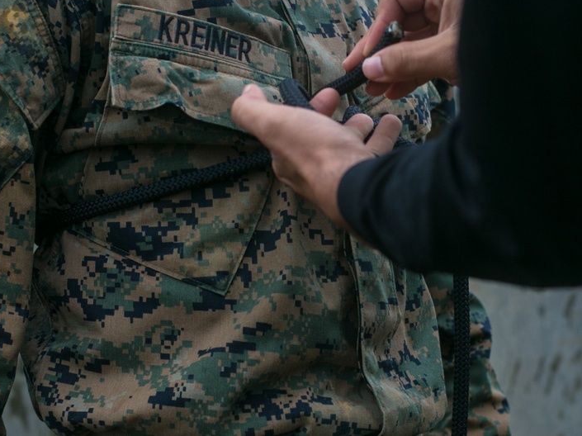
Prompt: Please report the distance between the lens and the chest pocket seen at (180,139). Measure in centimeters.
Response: Close to 100.8cm.

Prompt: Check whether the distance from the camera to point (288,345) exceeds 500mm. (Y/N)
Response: Y

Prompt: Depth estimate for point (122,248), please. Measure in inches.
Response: Around 39.5in.

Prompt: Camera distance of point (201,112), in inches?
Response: 39.2in.

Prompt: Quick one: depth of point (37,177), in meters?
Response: Its depth is about 1.015m.

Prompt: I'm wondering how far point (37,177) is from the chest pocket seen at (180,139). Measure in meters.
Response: About 0.110m apart.

